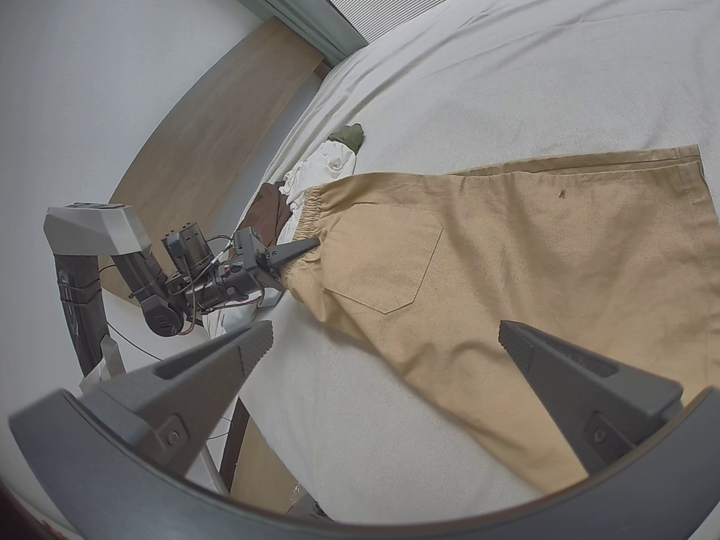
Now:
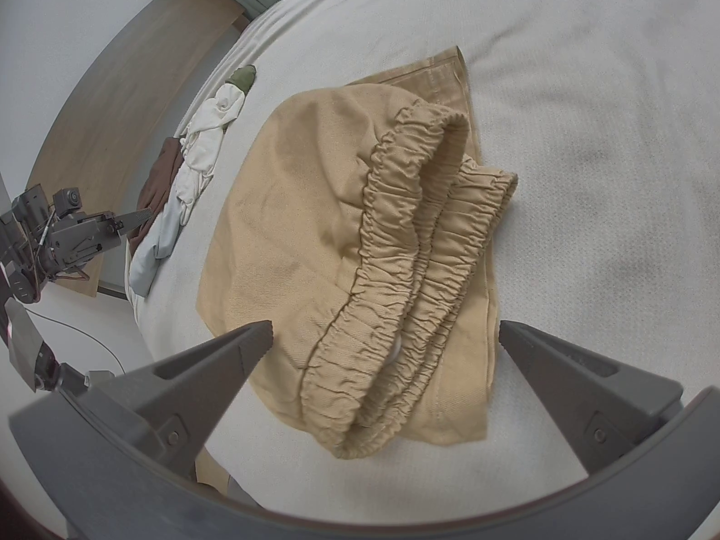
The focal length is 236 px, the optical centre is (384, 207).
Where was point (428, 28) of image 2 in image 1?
[571, 123]
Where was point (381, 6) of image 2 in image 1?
[504, 82]
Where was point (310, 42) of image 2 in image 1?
[427, 110]
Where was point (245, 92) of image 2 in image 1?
[355, 151]
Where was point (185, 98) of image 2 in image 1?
[272, 140]
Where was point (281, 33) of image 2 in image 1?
[381, 91]
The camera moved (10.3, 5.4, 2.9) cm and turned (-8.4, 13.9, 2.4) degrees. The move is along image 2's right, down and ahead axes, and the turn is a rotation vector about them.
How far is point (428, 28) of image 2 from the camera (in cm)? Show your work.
Same point in image 1: (571, 123)
Lens distortion: too large to triangulate
Estimated depth ~ 21.2 cm
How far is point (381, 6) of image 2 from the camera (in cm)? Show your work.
Same point in image 1: (504, 82)
Lens distortion: too large to triangulate
Estimated depth ~ 28.7 cm
